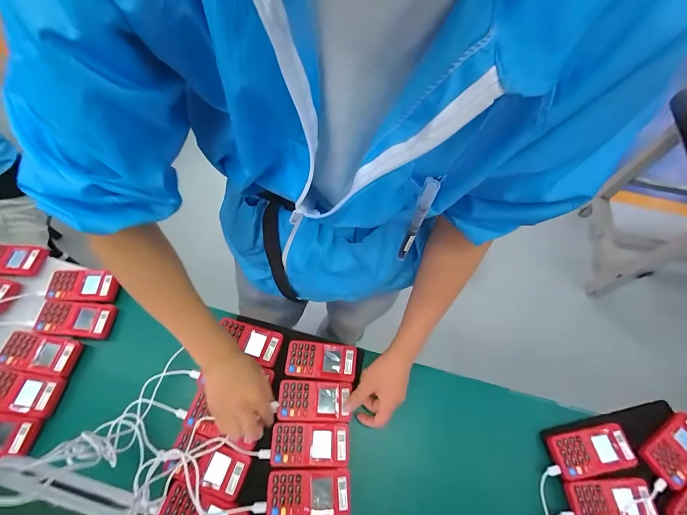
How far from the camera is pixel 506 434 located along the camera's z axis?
0.58 m

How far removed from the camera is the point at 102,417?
1.942 feet

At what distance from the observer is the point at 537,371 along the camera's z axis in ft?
6.30

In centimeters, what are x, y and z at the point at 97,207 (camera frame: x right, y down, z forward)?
(-22.1, -4.5, 29.8)

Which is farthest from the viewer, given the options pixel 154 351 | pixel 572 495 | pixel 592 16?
pixel 154 351

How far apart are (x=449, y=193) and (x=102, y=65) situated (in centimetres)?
27.3

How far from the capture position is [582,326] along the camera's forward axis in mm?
1803

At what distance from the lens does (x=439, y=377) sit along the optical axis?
0.70 metres

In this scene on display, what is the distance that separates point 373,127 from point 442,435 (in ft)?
2.03

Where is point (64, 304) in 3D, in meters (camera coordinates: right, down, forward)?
(-0.517, 0.087, 0.615)

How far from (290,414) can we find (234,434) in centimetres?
9.2

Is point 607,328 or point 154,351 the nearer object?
point 154,351

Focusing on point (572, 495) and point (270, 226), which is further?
point (572, 495)

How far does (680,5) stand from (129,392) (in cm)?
84.6

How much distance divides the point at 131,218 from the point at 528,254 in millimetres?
2297

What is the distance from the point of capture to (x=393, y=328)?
81.5 centimetres

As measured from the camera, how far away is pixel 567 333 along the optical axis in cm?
185.5

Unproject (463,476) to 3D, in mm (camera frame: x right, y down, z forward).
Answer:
(210, 385, 589)

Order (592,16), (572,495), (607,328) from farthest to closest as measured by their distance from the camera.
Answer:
(607,328)
(572,495)
(592,16)

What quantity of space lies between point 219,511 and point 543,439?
52.9cm

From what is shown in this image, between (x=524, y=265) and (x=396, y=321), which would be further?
(x=524, y=265)

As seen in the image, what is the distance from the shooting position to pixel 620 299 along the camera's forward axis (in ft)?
5.60

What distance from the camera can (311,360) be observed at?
586 mm
